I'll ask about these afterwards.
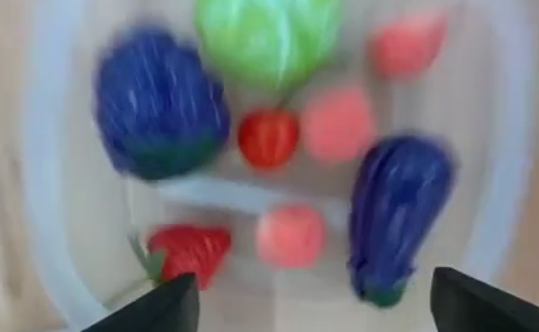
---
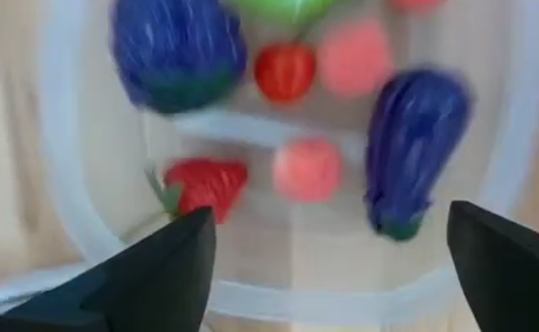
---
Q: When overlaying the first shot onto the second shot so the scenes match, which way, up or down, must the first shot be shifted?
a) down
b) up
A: b
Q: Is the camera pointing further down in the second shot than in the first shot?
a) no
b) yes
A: b
